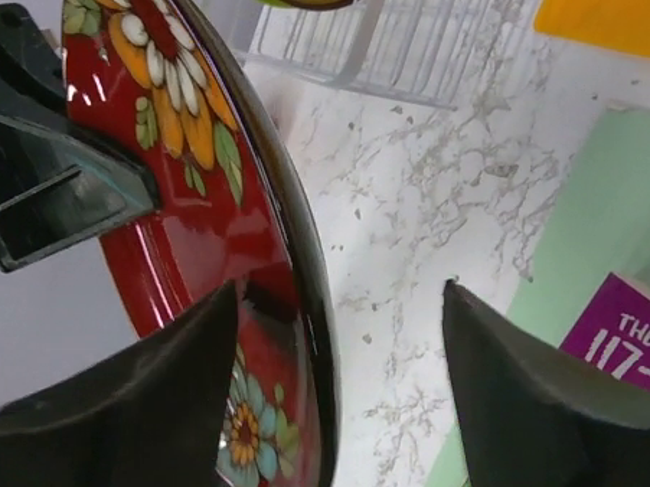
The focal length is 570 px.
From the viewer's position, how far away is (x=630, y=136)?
282mm

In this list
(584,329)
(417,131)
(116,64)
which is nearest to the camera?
(116,64)

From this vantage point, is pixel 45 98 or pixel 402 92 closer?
pixel 45 98

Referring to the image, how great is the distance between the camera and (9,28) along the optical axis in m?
0.224

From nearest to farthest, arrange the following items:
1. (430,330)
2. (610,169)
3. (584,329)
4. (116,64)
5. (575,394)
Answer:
(575,394), (116,64), (584,329), (610,169), (430,330)

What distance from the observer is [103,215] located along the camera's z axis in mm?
203

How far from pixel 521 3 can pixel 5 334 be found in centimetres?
77.4

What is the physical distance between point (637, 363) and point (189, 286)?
0.632 feet

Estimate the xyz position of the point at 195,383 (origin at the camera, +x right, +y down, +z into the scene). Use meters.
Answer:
(-0.024, 0.026, 0.106)

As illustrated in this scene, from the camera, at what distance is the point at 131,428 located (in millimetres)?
76

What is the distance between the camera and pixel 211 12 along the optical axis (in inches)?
28.50

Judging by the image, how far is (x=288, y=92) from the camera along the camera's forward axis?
1.996 ft

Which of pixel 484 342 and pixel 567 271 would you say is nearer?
pixel 484 342

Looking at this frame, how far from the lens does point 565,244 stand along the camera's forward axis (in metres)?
0.305

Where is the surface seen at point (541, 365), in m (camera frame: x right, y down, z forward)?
(0.035, 0.019, 0.090)

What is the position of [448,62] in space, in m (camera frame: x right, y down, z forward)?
(0.092, -0.134, 0.408)

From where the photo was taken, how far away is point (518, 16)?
1.179 ft

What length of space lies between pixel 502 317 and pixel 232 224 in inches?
2.69

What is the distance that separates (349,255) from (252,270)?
0.337 meters

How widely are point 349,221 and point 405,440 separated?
18.2cm

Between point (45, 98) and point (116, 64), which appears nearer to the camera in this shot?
point (116, 64)

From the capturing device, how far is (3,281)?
76.5cm

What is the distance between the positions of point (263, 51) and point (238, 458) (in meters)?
0.594
